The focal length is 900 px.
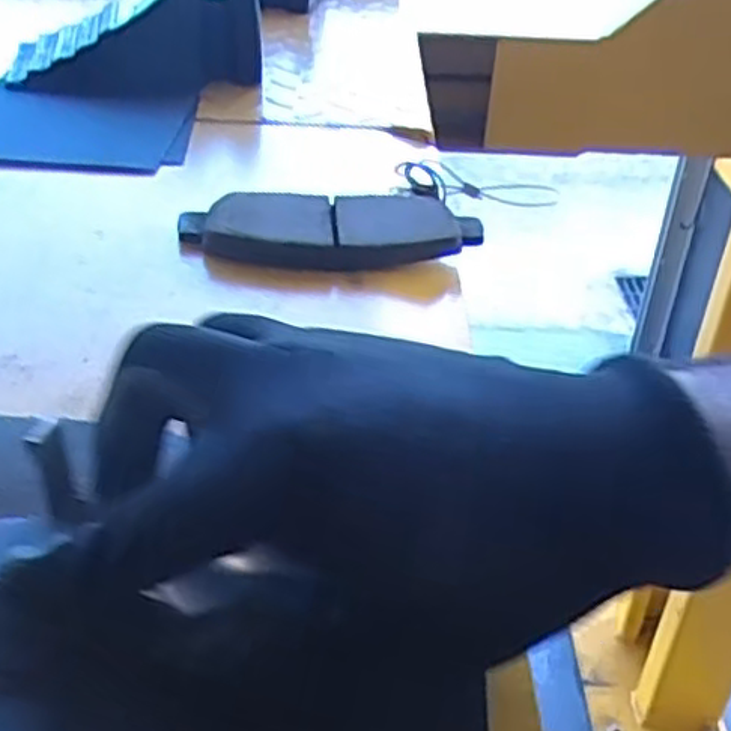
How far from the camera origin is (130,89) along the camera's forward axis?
2.013 feet

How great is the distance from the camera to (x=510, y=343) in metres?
2.522

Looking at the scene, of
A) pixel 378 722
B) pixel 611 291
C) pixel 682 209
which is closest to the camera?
pixel 378 722

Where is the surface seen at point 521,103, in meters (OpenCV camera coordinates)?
(0.191, -0.321, 1.089)

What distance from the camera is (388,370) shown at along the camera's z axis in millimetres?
221

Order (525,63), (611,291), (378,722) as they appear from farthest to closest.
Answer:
1. (611,291)
2. (525,63)
3. (378,722)

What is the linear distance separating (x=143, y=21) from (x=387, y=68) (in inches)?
14.26

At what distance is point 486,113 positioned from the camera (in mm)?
1107

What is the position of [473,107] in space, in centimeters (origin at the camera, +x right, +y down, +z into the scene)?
(13.2, -31.6, 108.8)

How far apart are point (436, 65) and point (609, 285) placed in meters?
1.951

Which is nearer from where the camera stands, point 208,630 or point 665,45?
point 208,630

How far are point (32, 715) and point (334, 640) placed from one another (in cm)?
7.7

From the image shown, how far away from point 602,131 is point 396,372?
102.8cm

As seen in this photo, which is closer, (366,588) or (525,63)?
(366,588)

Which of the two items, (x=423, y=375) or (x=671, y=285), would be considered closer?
(x=423, y=375)

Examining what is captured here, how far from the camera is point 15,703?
0.731ft

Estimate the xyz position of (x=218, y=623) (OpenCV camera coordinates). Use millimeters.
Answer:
(-34, 60, 210)

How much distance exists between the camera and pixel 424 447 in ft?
0.671

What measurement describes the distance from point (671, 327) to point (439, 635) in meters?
2.238

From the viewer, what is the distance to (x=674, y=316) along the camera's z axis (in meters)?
2.274

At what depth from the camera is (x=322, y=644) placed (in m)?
0.211

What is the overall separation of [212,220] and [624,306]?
2.535m

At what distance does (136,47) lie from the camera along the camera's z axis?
611 mm
